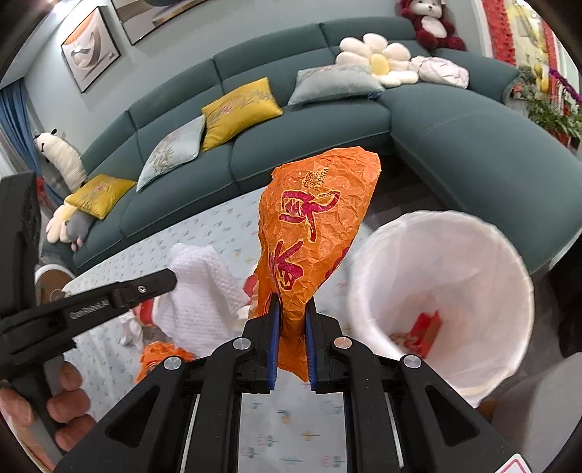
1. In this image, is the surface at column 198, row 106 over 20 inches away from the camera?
yes
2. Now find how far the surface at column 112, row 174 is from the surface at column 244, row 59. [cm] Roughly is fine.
Approximately 123 centimetres.
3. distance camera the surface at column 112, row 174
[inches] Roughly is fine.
Looks like 48 inches.
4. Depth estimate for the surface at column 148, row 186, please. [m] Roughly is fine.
It's 0.97 metres away.
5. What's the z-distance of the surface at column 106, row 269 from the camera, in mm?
548 millimetres, roughly.
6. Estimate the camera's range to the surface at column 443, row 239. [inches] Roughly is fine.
About 11 inches.
